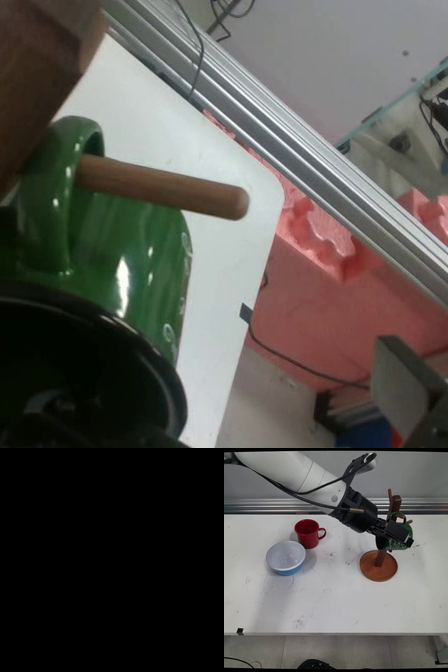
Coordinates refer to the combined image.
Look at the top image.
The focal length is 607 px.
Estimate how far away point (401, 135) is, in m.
2.204
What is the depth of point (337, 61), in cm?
101.1
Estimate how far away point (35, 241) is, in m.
0.158
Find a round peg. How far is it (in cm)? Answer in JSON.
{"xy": [161, 187], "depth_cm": 15.7}
